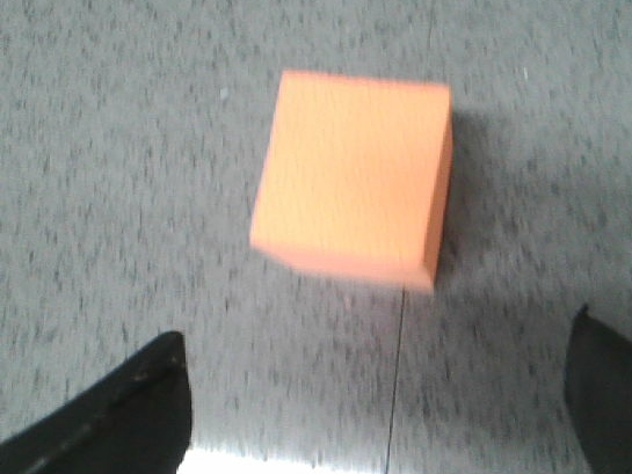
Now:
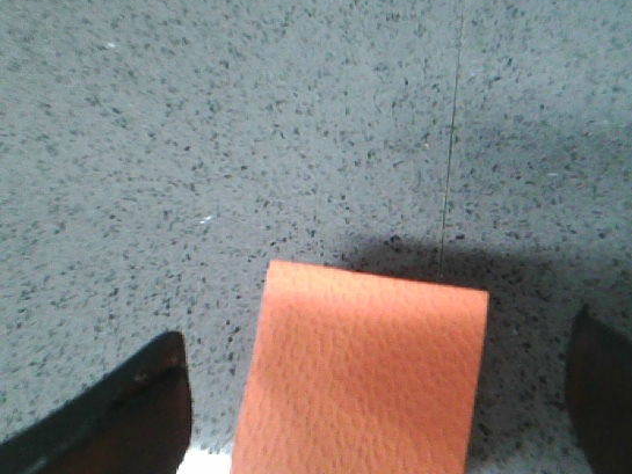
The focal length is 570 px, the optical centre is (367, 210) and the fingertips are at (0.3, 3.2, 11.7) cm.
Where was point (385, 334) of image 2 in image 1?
[371, 124]
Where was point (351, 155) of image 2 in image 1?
[347, 39]
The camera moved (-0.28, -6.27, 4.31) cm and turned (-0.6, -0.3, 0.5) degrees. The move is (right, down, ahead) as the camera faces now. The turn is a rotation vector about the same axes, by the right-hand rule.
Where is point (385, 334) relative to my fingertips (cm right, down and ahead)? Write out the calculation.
In image 1: (371, 124)
Lens distortion: small
Without the rotation = (371, 124) rotated by (0.6, 0.3, -0.5) degrees = (373, 118)
Disparity in y = 118 - 334 = -216 px
Pixels from centre = 118 - 210 = -92 px
Depth = (focal length * move down - pixels from centre * move ahead) / disparity = (570 * (-6.27) - (-92) * 4.31) / (-216) = (-3573.9 - (-396.52)) / (-216) = -3177.38 / (-216) = 14.7 cm
Right of the camera = (x - centre x) * depth / focal length = (385 - 367) * 14.7 / 570 = 0.5 cm
Down from the camera = (y - centre y) * depth / focal length = (334 - 210) * 14.7 / 570 = 3.2 cm
From the fingertips = (right, down, depth) - fingertips = (0.5, 3.2, 14.7) - (0.3, 3.2, 11.7) = (0.2, 0.0, 3.0) cm
Between the fingers? no
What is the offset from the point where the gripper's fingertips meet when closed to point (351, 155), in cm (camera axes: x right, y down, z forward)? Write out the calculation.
In image 1: (347, 39)
Lens distortion: small
Without the rotation = (347, 39) rotated by (0.6, 0.3, -0.5) degrees = (348, 33)
Disparity in y = 33 - 155 = -122 px
Pixels from centre = 33 - 210 = -177 px
Depth = (focal length * move down - pixels from centre * move ahead) / disparity = (570 * (-6.27) - (-177) * 4.31) / (-122) = (-3573.9 - (-762.87)) / (-122) = -2811.03 / (-122) = 23.0 cm
Right of the camera = (x - centre x) * depth / focal length = (351 - 367) * 23.0 / 570 = -0.6 cm
Down from the camera = (y - centre y) * depth / focal length = (155 - 210) * 23.0 / 570 = -2.2 cm
From the fingertips = (right, down, depth) - fingertips = (-0.6, -2.2, 23.0) - (0.3, 3.2, 11.7) = (-0.9, -5.4, 11.3) cm
Between the fingers? no
